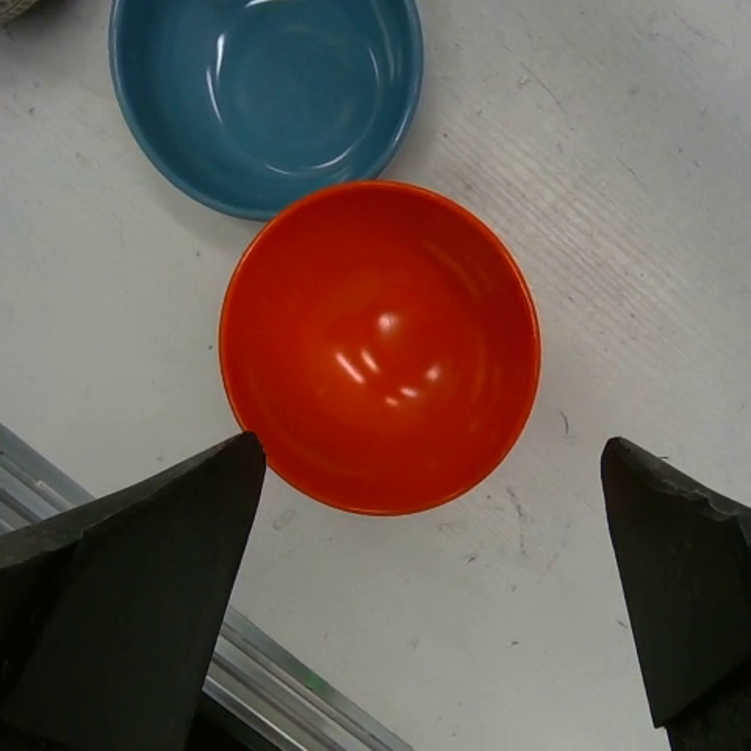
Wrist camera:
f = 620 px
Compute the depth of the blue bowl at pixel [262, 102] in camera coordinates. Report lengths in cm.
26.0 centimeters
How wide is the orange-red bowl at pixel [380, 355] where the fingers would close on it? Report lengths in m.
0.113 meters
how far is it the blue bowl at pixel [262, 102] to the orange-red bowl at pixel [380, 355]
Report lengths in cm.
12.1 centimeters
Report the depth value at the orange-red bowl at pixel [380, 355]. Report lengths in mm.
251 millimeters
